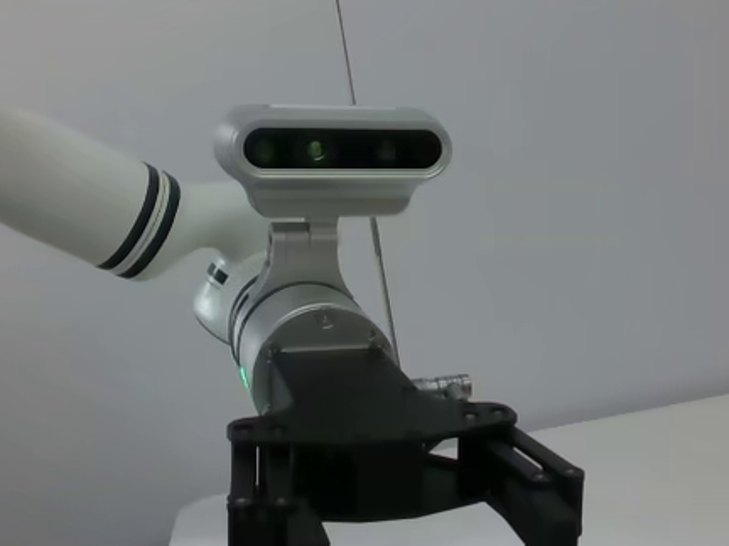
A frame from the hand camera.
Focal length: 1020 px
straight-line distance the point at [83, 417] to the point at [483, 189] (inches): 14.5
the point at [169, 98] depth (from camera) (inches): 31.6
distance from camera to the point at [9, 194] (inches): 18.5
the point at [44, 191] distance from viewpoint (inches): 18.7
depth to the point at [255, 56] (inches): 31.7
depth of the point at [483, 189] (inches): 32.8
